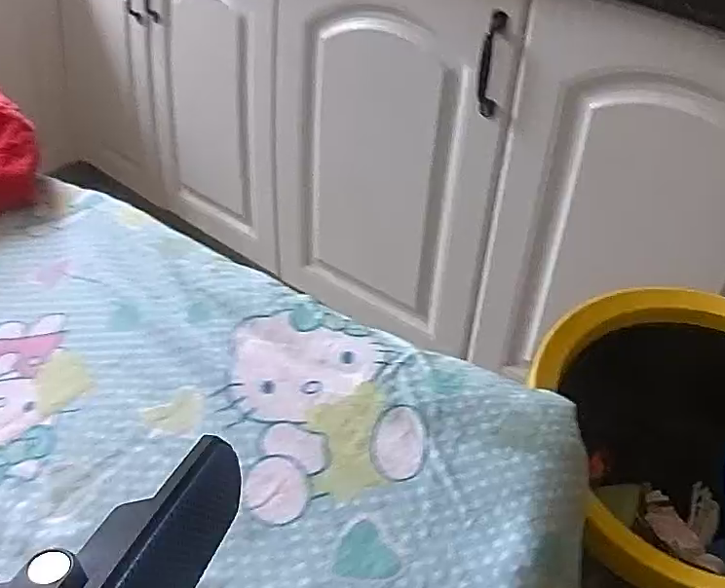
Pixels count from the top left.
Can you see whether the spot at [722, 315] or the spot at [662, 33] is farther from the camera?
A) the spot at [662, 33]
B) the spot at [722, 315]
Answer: A
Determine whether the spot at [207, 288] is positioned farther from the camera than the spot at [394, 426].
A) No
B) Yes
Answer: B
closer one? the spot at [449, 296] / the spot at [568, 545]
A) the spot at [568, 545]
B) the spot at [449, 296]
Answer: A
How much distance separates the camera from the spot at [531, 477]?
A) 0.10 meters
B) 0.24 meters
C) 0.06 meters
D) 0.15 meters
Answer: B
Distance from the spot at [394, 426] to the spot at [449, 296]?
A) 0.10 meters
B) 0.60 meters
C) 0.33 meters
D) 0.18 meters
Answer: B
